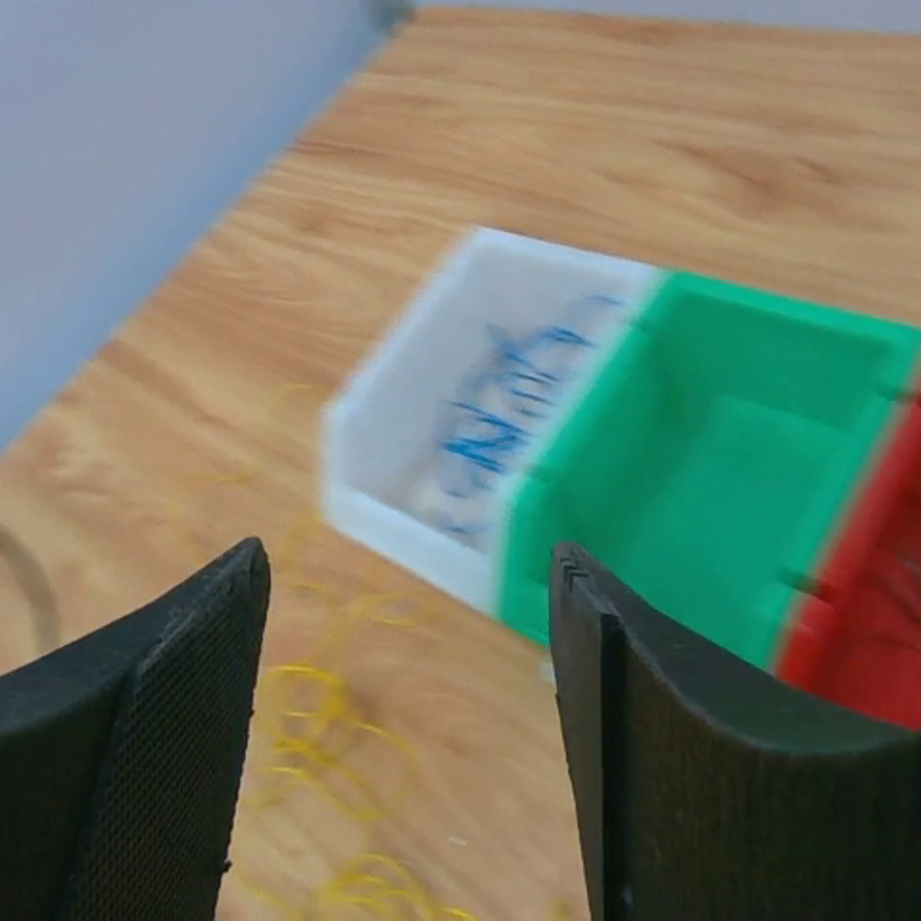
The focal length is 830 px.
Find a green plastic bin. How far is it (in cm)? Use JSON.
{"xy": [697, 478], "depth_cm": 41.8}
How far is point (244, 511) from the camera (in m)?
0.521
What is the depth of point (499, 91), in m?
0.667
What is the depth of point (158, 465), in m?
0.573
